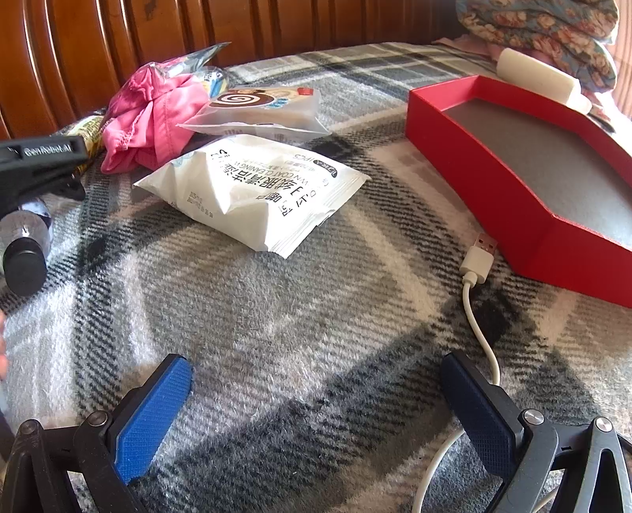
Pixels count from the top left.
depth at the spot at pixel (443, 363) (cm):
8.6
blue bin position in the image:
not in frame
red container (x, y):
(525, 205)
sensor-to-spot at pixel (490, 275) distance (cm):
11.0
